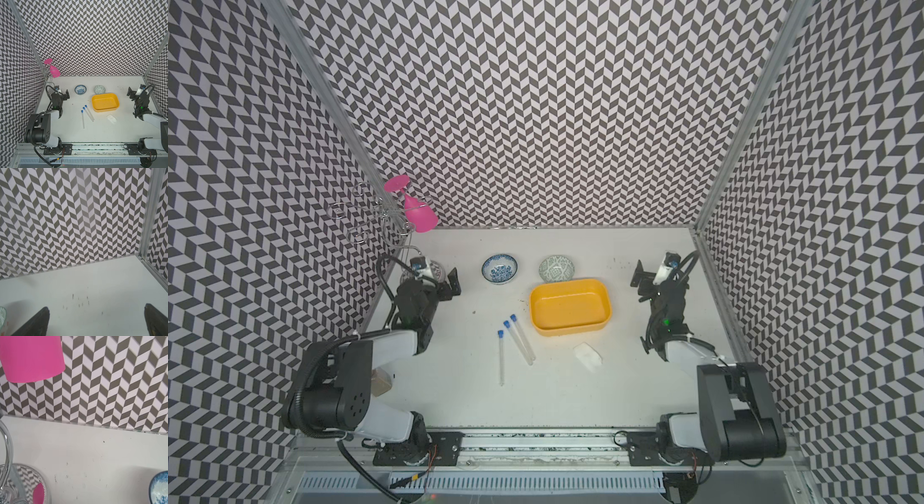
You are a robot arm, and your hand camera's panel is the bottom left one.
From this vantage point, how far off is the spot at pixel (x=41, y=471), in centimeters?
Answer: Around 28.3 cm
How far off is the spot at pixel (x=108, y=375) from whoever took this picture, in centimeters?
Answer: Around 39.5 cm
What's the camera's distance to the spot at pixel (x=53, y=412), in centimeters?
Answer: Around 44.3 cm
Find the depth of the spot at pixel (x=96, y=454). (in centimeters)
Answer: Around 33.5 cm
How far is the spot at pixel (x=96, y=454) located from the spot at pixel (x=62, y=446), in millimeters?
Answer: Around 82 mm
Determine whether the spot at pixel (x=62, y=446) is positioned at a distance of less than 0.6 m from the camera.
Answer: Yes
